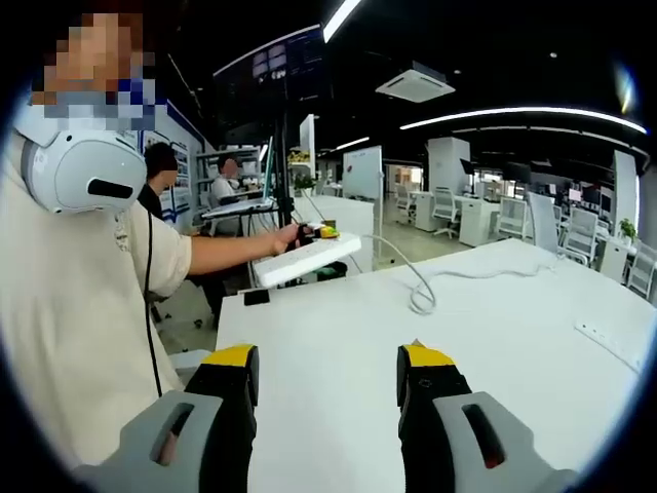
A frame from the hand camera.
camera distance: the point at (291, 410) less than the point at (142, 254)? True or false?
true

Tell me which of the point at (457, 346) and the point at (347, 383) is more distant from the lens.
the point at (457, 346)

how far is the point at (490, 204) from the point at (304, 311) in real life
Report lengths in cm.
around 366.7 cm

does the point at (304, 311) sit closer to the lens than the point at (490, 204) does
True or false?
true

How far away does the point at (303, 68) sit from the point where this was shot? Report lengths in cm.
around 55.6 cm

